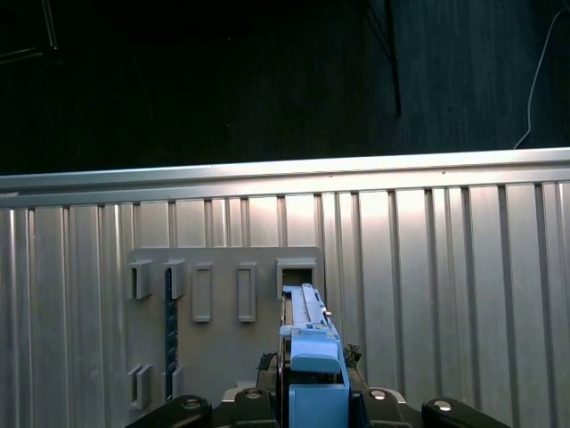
How far is the point at (329, 251) from where the picture was taken? Measure in centimetres. Tell me briefly.
About 37.7 cm.
So is the disk at (312, 352) further from the camera than 9 cm, would you say? Write 1 for yes and 0 for no.
1
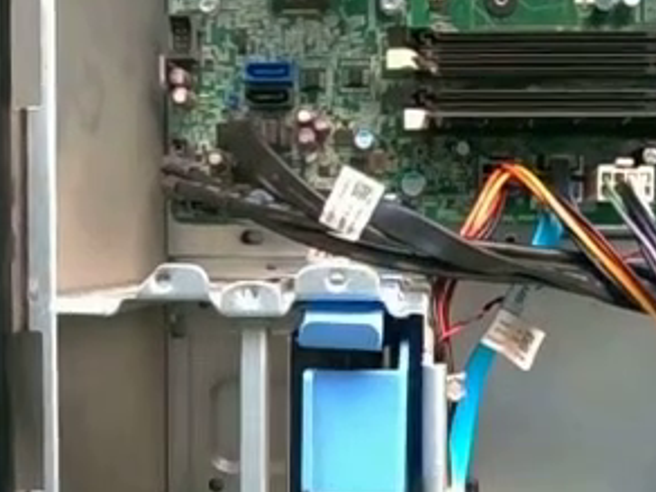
How far is the blue bracket at (351, 425) from where the picture was taken? Measure in centimetres. Tell me briefly.
About 18.2 cm.
So is the point at (142, 430) further from the camera than 50 cm, would you say? Write 1 for yes and 0 for no.
0
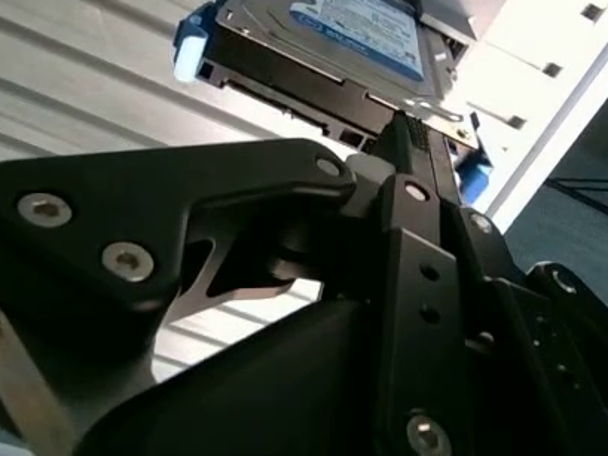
How far is the point at (439, 441) from where the picture was taken? Measure in centimetres. Tell me briefly.
About 6.5 cm.
So is the disk at (342, 18) further from the camera than 40 cm, would you say? Write 1 for yes and 0 for no.
0
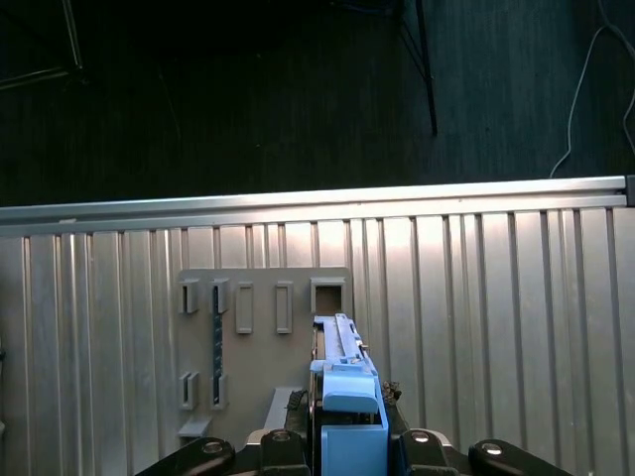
How far is the grey fixture plate at (258, 328) from where the picture was taken? Measure in centimetres. Tell me briefly.
About 45.9 cm.
So is the ribbed counter at (497, 297) further from the camera than 90 cm, would you say? Write 1 for yes and 0 for no.
0
